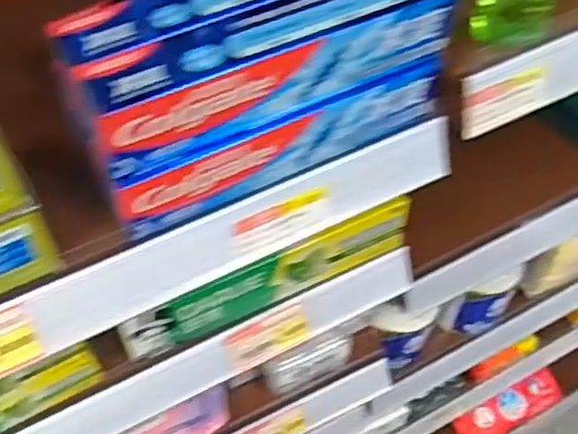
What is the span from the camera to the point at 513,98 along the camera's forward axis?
45.2 cm

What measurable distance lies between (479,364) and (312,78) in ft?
2.919

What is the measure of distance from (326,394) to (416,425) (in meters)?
0.543

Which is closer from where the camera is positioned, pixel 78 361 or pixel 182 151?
pixel 182 151

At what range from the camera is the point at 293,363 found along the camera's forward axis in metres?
0.642

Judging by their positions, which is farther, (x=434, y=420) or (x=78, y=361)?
(x=434, y=420)

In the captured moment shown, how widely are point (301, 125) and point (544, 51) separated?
177 mm

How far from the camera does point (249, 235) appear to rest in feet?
1.353

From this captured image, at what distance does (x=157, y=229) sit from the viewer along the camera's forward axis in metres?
0.377

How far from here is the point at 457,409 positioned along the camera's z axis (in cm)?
121.4

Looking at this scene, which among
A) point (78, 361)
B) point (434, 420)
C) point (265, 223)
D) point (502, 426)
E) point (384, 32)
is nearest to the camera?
point (384, 32)

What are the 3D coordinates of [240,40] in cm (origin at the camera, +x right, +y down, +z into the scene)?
(-2.5, -8.8, 34.2)

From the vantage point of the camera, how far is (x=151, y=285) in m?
0.403

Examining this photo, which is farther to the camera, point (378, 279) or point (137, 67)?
point (378, 279)

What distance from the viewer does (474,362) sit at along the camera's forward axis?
111.2 cm

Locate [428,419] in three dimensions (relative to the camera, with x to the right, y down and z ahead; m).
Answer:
(0.245, 0.358, 1.172)

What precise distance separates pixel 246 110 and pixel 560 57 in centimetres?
23.4

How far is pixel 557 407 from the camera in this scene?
1.655 metres

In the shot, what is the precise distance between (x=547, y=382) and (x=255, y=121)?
1.378 meters

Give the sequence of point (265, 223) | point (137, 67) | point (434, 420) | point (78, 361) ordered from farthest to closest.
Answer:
point (434, 420), point (78, 361), point (265, 223), point (137, 67)

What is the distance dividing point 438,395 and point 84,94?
0.952 m

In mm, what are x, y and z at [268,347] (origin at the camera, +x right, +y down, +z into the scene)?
(-17, 106, 537)

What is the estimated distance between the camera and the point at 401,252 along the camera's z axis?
0.567m
